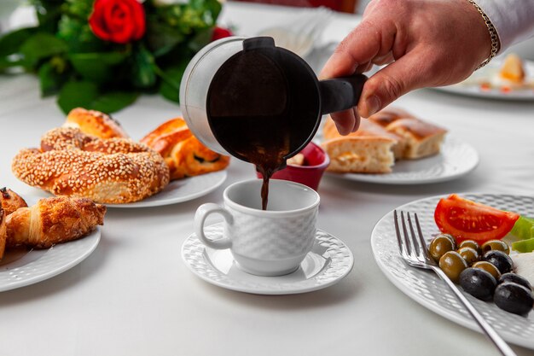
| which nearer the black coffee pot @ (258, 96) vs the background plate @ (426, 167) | the black coffee pot |
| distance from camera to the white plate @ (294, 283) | 0.676m |
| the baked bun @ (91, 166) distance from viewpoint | 0.789m |
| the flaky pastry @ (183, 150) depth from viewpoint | 0.875m |
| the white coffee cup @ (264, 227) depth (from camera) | 0.680m |
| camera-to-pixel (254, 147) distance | 0.709m |
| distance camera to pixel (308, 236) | 0.694m |
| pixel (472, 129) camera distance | 1.093m |
